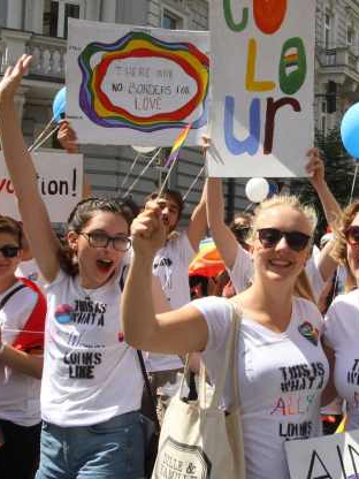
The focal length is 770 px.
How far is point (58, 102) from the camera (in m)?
6.990
